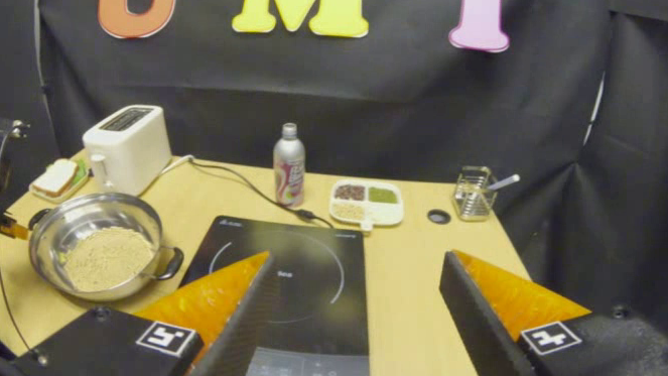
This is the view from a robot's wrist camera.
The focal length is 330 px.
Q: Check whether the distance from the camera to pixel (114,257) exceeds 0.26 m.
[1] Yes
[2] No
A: [1]
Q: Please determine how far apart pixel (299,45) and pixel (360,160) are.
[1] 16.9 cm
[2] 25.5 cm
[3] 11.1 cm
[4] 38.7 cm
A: [4]
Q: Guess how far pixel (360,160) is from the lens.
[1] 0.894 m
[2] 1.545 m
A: [1]
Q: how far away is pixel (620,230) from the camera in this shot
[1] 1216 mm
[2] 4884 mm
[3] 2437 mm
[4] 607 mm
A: [4]
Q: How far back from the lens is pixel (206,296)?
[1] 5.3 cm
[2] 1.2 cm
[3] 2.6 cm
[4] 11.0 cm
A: [4]
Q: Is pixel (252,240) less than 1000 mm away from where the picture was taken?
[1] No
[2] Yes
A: [2]
